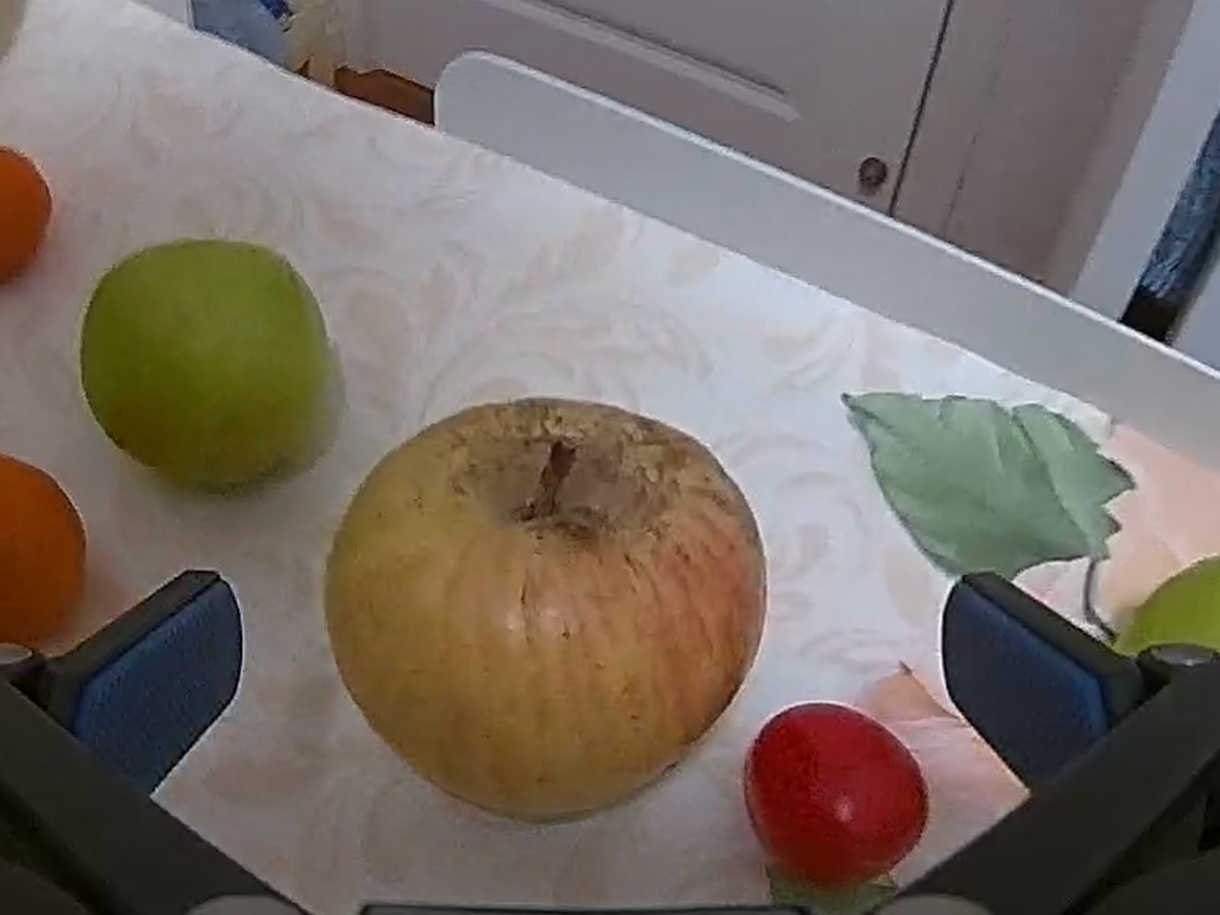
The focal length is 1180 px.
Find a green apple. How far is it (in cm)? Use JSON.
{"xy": [205, 353], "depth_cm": 21.9}
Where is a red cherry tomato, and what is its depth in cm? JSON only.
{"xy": [835, 794], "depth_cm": 18.4}
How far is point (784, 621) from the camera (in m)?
0.236
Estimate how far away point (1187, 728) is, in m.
0.076
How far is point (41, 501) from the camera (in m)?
0.209
